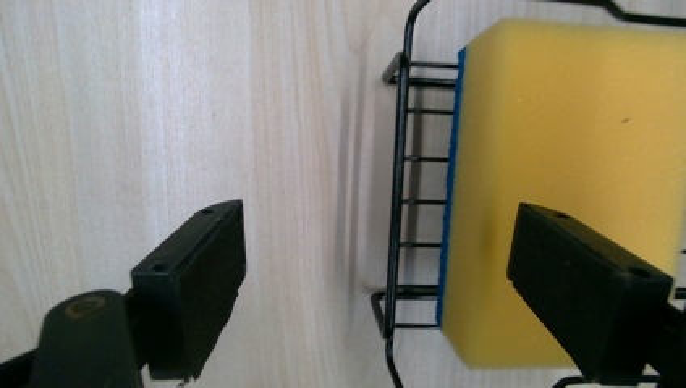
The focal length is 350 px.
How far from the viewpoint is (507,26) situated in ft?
0.332

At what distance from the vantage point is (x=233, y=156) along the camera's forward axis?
0.164 meters

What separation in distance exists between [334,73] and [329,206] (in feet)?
0.204

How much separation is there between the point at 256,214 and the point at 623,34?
15.2 cm

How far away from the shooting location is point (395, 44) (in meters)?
0.163

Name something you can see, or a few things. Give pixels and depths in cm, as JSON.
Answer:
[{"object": "sponge", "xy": [567, 146], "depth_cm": 10.4}]

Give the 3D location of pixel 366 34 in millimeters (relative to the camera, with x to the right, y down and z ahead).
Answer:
(11, -73, 161)

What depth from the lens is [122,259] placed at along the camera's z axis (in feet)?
0.547

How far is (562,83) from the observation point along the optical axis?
0.332ft

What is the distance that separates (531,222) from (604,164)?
44 mm

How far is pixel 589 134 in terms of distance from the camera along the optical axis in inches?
4.10

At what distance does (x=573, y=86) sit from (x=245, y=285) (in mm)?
156

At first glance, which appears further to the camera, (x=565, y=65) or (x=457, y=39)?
(x=457, y=39)

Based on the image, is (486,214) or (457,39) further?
(457,39)

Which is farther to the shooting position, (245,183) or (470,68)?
(245,183)

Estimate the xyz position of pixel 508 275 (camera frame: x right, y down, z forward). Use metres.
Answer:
(0.051, 0.025, 0.108)

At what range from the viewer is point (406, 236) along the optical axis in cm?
17.7

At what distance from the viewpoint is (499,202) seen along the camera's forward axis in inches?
4.22
